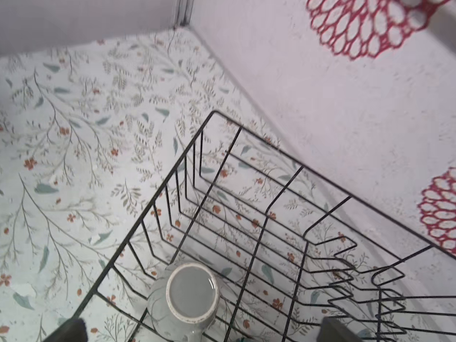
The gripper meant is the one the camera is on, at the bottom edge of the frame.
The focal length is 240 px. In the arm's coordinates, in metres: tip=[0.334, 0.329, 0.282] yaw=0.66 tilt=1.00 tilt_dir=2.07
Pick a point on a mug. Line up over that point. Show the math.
Mug: at (183, 297)
Spot straight below the gripper: (154, 338)
Gap right in the image ≈ 0.017 m
Gap up in the image ≈ 0.031 m
Image right, in the arm's axes = (cos(yaw), sin(yaw)) = (cos(0.66), sin(0.66)) = (0.790, 0.613)
Image up, in the arm's axes = (-sin(yaw), cos(yaw)) = (-0.613, 0.790)
Move = gap right × image right + gap up × image up = 0.017 × (0.790, 0.613) + 0.031 × (-0.613, 0.790) = (-0.006, 0.035) m
Goal = tip + move = (0.334, 0.329) + (-0.006, 0.035) = (0.328, 0.364) m
Distance to move = √((-0.006)² + 0.035²) = 0.036 m
Lined up already (within 0.02 m)? 0.036 ≥ 0.02, so no
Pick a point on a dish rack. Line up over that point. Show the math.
Dish rack: at (306, 255)
Spot straight below the gripper: (154, 338)
Gap right in the image ≈ 0.258 m
Gap up in the image ≈ 0.120 m
Image right, in the arm's axes = (cos(yaw), sin(yaw)) = (cos(0.66), sin(0.66)) = (0.790, 0.613)
Image up, in the arm's axes = (-sin(yaw), cos(yaw)) = (-0.613, 0.790)
Move = gap right × image right + gap up × image up = 0.258 × (0.790, 0.613) + 0.120 × (-0.613, 0.790) = (0.130, 0.253) m
Goal = tip + move = (0.334, 0.329) + (0.130, 0.253) = (0.464, 0.582) m
Distance to move = √(0.130² + 0.253²) = 0.284 m
Lined up already (within 0.02 m)? 0.284 ≥ 0.02, so no
